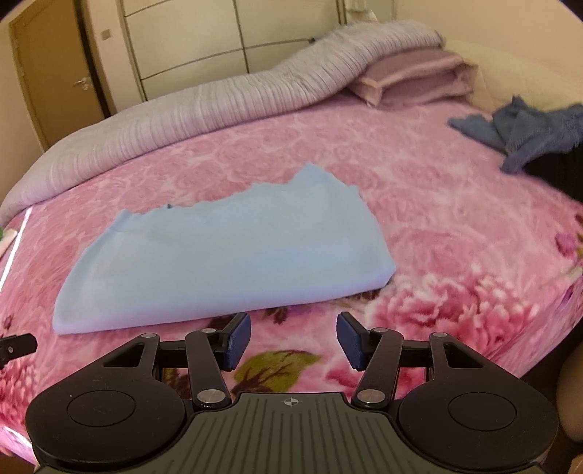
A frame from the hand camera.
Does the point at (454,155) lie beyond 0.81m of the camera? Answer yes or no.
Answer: No
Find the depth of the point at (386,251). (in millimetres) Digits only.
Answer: 272
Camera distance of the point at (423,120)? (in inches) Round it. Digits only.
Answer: 25
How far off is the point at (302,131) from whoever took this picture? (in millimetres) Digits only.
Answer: 654
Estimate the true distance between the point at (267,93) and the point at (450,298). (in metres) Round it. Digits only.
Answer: 0.77
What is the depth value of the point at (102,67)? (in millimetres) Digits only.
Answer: 1333
